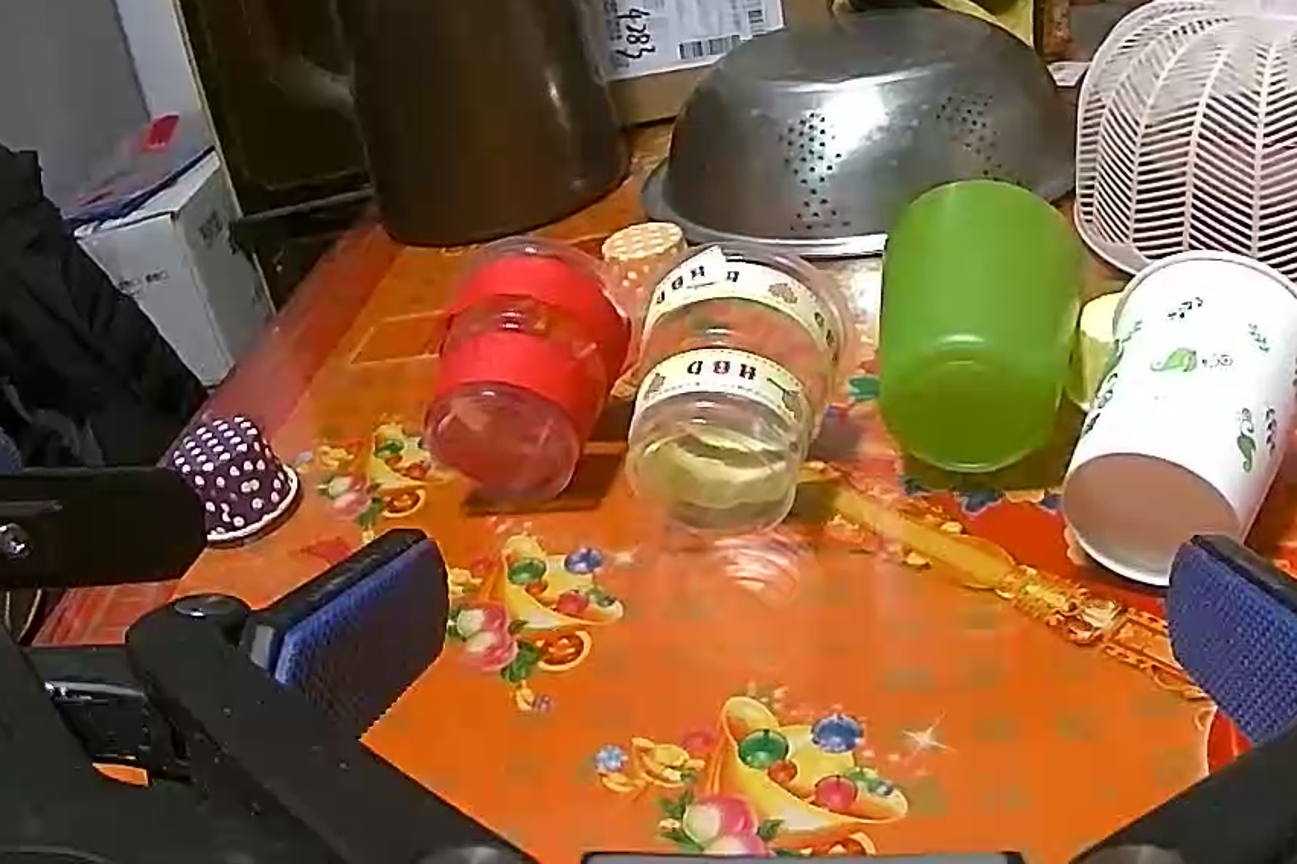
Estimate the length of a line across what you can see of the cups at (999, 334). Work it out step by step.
True size ≈ 6.3 cm
Opposite edges: (880, 330), (1078, 338)
Apparent size = sqrt((1078 - 880)^2 + (338 - 330)^2) = 198 px
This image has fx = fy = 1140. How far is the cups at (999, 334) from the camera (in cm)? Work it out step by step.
Distance from the camera = focal length * true size / apparent size = 1140 * 6.3 / 198 = 36.3 cm
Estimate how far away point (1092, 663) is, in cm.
28.2
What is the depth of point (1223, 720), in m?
0.26
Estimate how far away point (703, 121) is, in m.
0.59
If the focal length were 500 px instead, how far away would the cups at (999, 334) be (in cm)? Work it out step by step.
Distance from the camera = focal length * true size / apparent size = 500 * 6.3 / 198 = 15.9 cm
